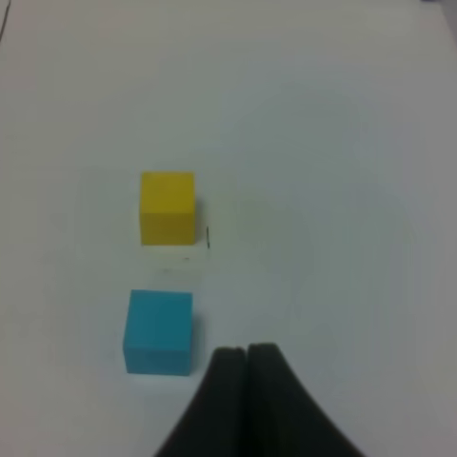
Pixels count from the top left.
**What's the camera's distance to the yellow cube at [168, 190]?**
About 42.0 centimeters from the camera.

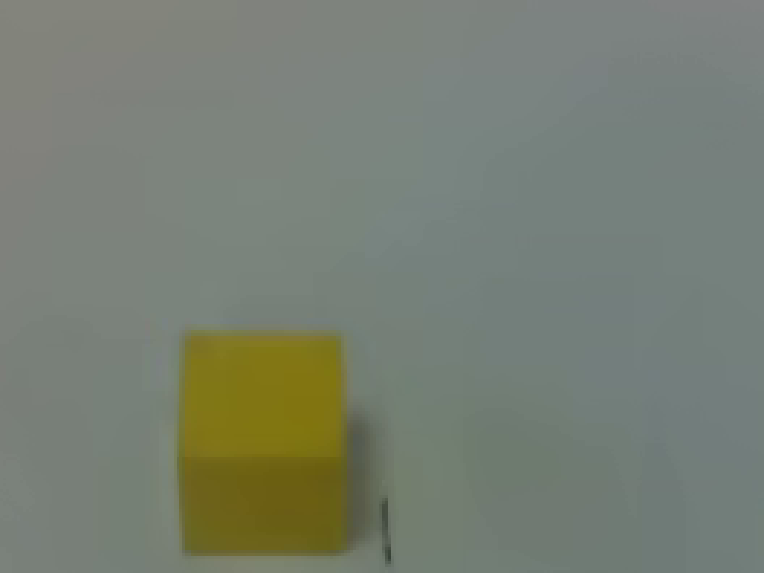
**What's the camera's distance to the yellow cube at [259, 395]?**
About 41.8 centimeters from the camera.

